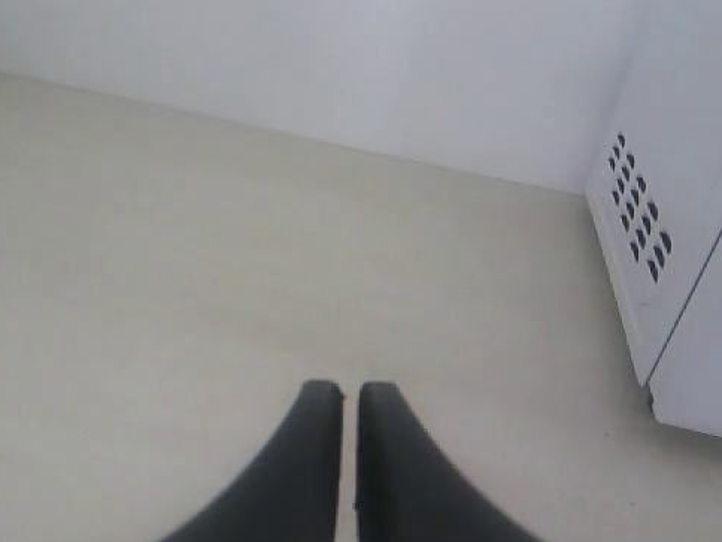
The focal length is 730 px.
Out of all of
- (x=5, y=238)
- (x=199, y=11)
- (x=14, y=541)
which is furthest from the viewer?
(x=199, y=11)

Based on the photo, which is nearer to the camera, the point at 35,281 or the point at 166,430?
the point at 166,430

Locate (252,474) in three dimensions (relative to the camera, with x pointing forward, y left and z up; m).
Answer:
(0.085, 0.012, -0.023)

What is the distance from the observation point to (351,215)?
22.10 inches

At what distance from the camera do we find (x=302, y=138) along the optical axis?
660 millimetres

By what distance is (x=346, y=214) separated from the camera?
0.562 m

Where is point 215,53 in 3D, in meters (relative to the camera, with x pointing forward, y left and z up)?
(0.624, 0.124, 0.185)

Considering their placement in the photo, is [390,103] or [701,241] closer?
[701,241]

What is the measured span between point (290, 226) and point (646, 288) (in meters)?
0.245

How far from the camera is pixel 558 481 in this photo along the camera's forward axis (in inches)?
14.43

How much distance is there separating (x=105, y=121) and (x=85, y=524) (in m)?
0.409

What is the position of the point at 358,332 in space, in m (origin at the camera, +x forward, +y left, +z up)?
(0.442, 0.001, -0.037)

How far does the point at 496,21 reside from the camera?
57.4 centimetres

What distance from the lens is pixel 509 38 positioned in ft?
1.903

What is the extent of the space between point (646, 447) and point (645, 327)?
70mm

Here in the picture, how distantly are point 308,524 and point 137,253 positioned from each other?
0.429 meters

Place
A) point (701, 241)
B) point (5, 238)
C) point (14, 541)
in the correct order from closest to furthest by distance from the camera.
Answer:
point (14, 541) → point (701, 241) → point (5, 238)

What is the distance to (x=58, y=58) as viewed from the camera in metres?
0.652

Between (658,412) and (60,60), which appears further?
(60,60)

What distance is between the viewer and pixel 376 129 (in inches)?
25.23

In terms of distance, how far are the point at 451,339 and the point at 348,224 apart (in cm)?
14.1

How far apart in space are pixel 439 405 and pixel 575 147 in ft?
1.041

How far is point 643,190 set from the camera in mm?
485
